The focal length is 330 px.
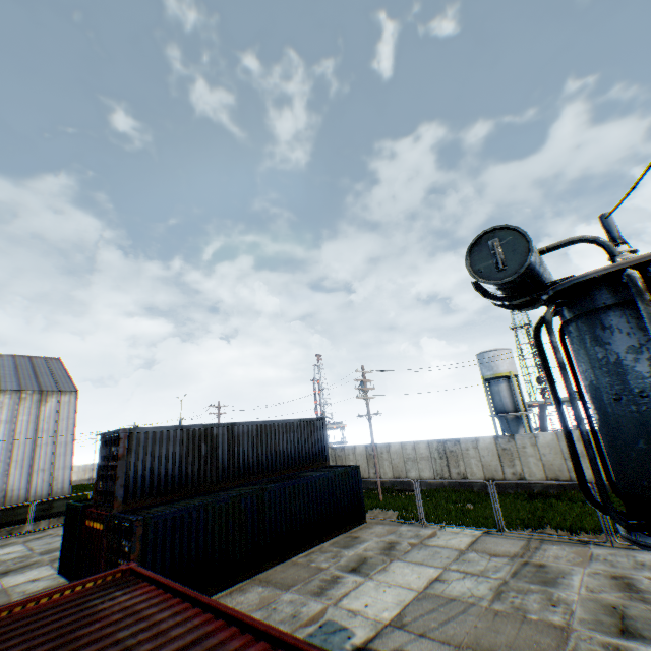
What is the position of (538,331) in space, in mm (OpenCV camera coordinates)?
(2964, 78, 4527)

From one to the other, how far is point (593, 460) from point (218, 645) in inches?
183

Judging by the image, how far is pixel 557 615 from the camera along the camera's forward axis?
8.37m

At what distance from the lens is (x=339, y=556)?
45.2 ft

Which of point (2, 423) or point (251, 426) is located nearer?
point (251, 426)

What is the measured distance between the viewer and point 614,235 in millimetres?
4344

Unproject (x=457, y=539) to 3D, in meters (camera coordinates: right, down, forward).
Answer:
(5.80, 9.43, 14.33)

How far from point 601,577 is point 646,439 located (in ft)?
35.2

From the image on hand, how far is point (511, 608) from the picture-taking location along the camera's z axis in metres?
8.88

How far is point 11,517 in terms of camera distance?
25688 millimetres

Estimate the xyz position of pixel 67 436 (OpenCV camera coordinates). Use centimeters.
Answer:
(-2415, 1043, 3048)

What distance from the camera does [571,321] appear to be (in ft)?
13.2

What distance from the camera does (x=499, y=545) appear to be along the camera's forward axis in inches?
519

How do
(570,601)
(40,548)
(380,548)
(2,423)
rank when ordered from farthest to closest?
(2,423), (40,548), (380,548), (570,601)

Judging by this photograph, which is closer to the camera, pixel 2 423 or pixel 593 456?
pixel 593 456

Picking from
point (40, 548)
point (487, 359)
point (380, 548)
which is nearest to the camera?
point (380, 548)

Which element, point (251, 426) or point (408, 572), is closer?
point (408, 572)

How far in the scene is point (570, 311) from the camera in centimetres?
403

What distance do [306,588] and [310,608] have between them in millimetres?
1417

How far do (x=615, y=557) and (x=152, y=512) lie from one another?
644 inches

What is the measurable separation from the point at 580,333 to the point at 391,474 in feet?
87.3

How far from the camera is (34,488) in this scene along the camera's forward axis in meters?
27.2

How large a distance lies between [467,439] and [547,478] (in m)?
5.08
